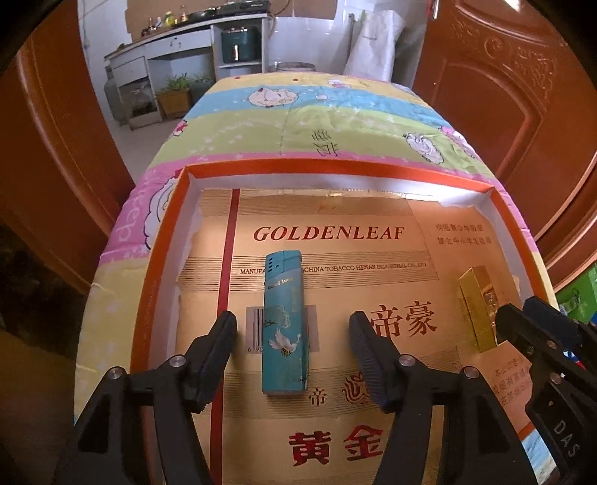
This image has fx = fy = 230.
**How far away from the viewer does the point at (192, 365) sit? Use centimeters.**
7.2

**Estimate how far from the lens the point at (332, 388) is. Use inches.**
4.2

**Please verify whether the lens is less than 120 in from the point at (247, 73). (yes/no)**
Yes

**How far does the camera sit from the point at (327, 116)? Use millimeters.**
272

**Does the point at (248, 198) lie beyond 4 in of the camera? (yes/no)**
Yes

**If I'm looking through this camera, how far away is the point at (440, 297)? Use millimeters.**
136

